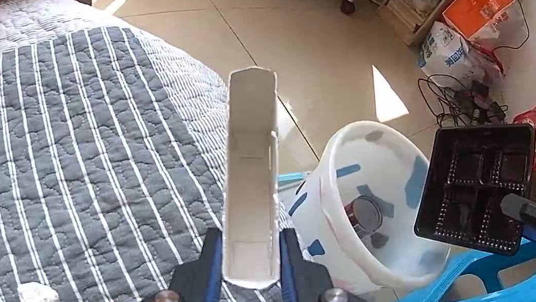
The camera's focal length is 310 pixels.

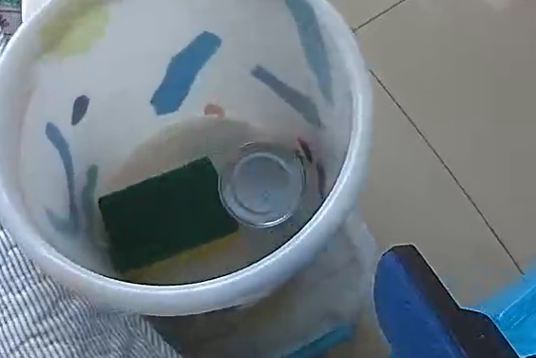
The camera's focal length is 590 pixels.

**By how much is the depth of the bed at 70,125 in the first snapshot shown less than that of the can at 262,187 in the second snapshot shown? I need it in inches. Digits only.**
6.2

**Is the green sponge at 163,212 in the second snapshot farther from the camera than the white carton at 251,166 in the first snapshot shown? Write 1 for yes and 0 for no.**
1

